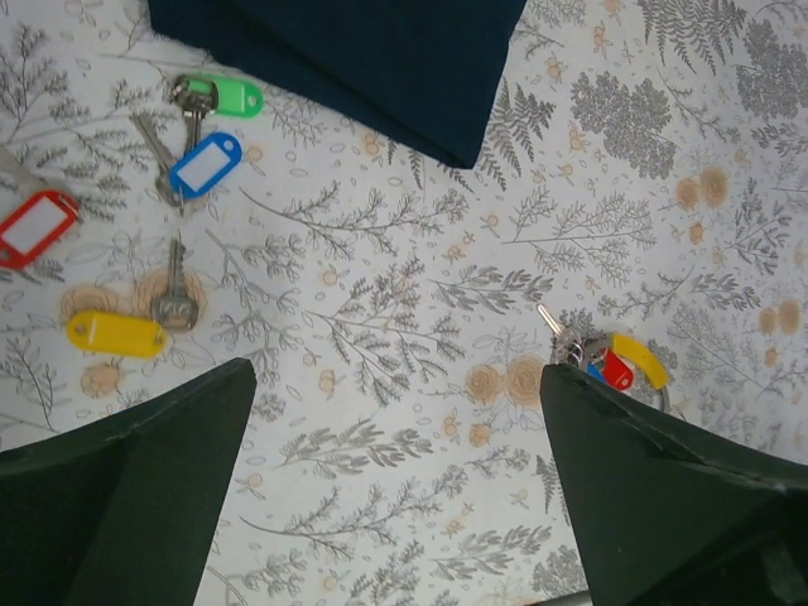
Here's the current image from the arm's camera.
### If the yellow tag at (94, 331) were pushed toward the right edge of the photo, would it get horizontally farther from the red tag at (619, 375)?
no

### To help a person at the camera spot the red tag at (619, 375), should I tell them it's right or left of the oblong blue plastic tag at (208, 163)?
right

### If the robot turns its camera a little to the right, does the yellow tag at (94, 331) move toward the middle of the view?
no

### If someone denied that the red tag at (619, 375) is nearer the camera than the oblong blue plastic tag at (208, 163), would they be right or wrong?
right

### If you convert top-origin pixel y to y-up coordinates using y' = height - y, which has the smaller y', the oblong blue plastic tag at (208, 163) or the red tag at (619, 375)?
the red tag

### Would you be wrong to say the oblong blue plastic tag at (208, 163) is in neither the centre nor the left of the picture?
yes

